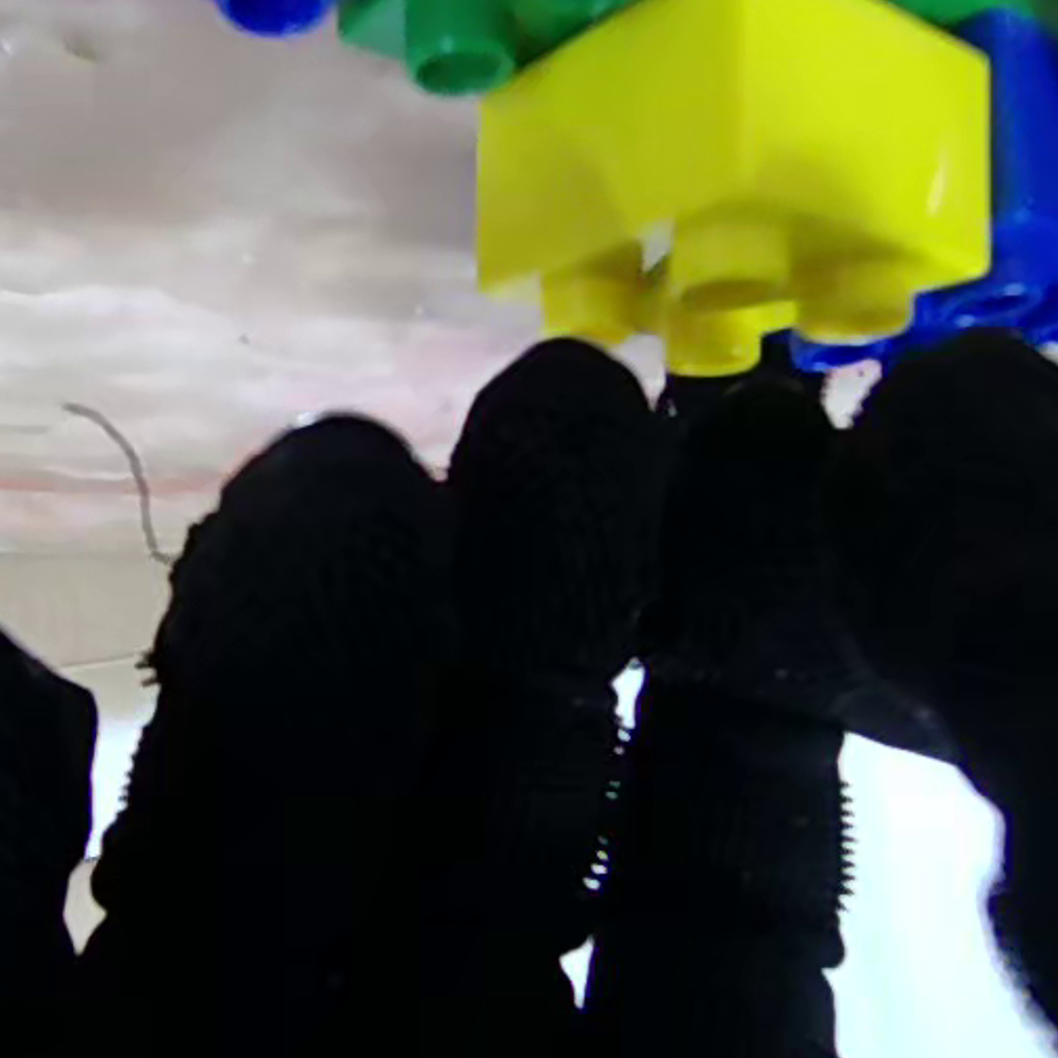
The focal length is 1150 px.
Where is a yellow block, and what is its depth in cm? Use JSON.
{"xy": [730, 153], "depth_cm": 8.3}
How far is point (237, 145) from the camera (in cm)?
15.5
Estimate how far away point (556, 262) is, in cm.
9.7
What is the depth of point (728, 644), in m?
0.112
